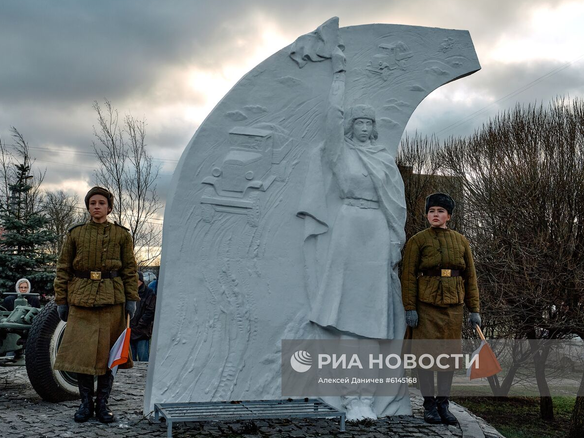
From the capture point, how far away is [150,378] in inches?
180

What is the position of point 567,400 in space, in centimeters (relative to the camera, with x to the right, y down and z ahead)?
(615, 406, 1263)

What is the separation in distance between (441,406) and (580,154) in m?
6.71

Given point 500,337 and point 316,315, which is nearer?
point 316,315

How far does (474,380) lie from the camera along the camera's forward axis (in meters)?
15.0

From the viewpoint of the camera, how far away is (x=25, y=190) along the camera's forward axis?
10874 mm

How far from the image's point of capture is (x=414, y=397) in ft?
20.8

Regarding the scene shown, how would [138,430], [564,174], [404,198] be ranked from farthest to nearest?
[564,174] → [404,198] → [138,430]

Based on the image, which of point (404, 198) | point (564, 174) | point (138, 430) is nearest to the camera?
point (138, 430)

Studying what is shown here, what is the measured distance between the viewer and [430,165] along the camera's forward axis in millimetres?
14794

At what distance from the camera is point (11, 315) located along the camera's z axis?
208 inches

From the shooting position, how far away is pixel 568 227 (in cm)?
940

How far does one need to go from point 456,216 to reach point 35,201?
495 inches

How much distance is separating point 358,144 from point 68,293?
279 cm

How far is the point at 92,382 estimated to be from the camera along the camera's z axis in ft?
14.9

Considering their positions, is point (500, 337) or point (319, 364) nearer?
point (319, 364)

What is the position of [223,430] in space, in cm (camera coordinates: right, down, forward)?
(-54, 166, 439)

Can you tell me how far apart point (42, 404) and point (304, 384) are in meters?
2.42

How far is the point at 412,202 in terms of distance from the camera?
14304 millimetres

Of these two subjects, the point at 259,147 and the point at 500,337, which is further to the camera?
the point at 500,337

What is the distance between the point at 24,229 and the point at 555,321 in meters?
9.50

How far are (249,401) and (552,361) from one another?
326 inches

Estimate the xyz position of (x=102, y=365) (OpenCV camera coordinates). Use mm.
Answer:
(-1504, 1165, 4411)
